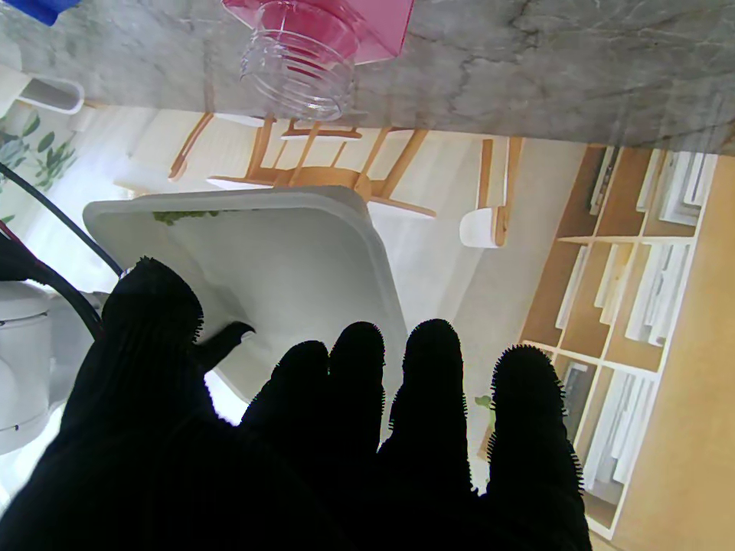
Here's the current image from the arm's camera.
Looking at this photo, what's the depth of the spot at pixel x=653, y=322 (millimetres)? The depth of the spot at pixel x=653, y=322 is 383 millimetres.
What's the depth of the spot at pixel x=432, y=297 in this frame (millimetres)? In this image, the depth of the spot at pixel x=432, y=297 is roughly 465 millimetres.
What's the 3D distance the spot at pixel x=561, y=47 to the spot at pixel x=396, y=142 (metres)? The distance separating the spot at pixel x=561, y=47 and the spot at pixel x=396, y=142 is roughly 0.265 metres.
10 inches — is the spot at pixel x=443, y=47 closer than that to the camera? Nope
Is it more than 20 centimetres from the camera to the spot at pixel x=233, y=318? Yep
